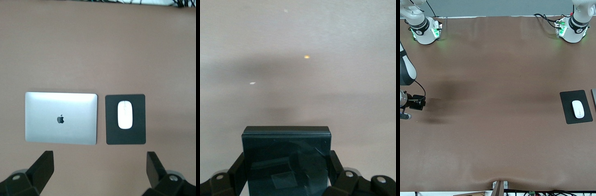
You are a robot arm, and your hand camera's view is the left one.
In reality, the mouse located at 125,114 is 2.3 in wide.
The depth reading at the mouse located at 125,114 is 25.1 in.
